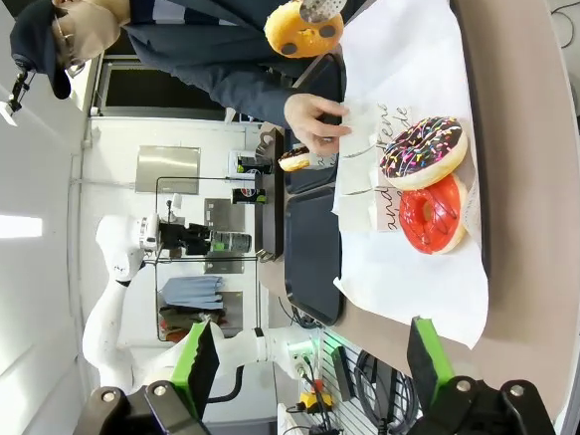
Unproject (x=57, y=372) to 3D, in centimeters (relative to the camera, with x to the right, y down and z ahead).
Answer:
(-231.5, 151.3, 280.1)

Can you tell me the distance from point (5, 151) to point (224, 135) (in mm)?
2656

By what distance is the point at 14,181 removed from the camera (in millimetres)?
2359

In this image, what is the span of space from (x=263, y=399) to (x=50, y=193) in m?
3.514

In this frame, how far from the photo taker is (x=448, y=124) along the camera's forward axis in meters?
0.314

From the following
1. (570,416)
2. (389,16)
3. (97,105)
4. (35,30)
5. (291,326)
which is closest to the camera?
(570,416)

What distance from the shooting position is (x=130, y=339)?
3882 millimetres

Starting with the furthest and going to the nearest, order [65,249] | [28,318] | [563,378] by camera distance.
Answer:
[65,249] > [28,318] > [563,378]

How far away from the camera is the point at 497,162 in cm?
30.0

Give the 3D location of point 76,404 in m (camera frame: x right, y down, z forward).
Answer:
(-2.339, 2.005, 3.044)

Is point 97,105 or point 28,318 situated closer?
point 28,318

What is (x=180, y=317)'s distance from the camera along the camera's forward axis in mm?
4081

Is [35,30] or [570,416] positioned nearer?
[570,416]

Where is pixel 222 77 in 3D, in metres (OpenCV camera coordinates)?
(-0.152, -0.312, 0.753)

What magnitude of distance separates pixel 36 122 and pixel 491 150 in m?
3.538

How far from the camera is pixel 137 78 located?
4.068 m

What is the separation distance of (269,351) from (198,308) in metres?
3.246

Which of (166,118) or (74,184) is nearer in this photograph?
(74,184)

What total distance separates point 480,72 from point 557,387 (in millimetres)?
310

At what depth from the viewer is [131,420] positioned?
8.7 cm

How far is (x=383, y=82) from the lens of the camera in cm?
46.5

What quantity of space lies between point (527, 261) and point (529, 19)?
0.224m

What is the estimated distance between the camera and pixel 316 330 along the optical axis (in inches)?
43.86
